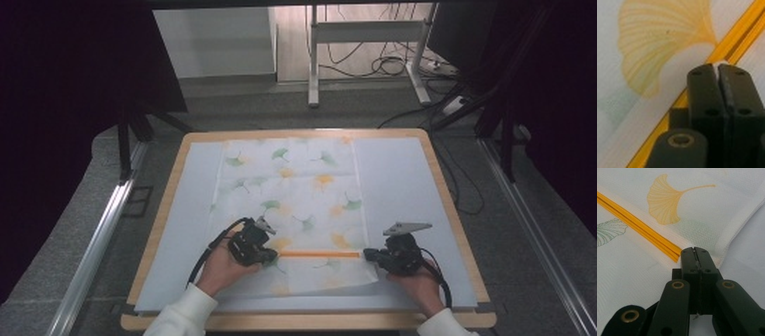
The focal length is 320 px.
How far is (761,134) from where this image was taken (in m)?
0.079

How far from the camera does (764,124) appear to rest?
7.8cm

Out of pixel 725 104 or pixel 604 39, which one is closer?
pixel 725 104

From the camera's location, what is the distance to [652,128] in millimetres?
113

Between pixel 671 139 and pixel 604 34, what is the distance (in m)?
0.059

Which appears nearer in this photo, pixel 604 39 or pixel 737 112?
pixel 737 112

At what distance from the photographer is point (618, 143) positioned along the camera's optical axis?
0.110 m

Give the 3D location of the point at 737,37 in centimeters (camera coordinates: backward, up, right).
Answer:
(-12.3, 1.8, 2.2)

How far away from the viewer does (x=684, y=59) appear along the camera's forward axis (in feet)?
0.393

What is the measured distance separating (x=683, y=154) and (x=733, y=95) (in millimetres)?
25

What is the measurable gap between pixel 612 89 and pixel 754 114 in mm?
56

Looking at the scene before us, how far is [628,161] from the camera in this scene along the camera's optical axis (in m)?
0.110

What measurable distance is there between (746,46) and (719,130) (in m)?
0.053

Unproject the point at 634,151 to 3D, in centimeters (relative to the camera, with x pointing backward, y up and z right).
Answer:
(-11.1, -2.3, -1.6)

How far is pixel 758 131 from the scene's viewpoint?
0.257ft

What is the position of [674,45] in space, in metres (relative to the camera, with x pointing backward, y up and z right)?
(-0.120, 0.014, -0.002)

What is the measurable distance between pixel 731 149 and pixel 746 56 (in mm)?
51

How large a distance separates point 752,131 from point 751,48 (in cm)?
5.2

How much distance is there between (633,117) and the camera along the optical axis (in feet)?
0.371

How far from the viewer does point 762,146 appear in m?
0.071

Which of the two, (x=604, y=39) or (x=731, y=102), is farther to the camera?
(x=604, y=39)
